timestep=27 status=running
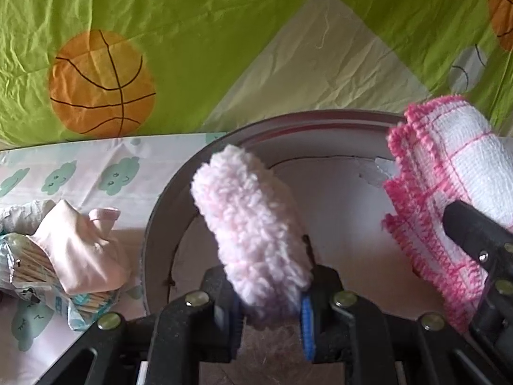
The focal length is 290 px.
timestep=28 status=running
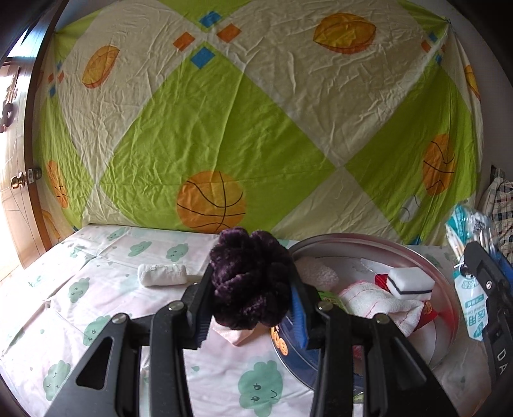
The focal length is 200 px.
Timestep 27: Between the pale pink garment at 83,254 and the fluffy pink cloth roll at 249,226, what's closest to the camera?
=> The closer one is the fluffy pink cloth roll.
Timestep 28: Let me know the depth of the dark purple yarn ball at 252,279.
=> Maybe 9.2cm.
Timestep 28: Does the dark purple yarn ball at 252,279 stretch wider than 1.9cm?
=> yep
